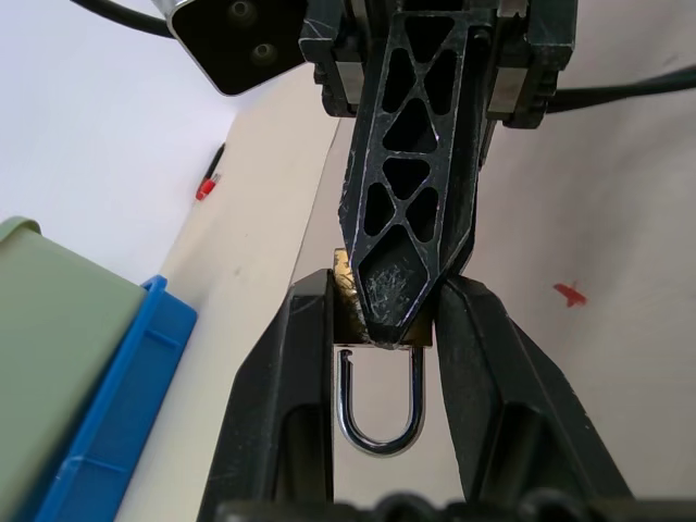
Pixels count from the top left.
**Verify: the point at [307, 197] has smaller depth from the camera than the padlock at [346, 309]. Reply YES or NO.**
NO.

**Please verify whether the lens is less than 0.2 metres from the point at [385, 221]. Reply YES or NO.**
YES.

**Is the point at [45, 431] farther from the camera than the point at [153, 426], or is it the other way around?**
The point at [153, 426].

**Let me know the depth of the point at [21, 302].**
0.386 metres.

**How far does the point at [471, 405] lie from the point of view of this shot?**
0.070 metres.

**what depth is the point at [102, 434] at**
0.370 metres.

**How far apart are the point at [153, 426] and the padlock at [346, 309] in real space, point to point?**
0.393 metres.

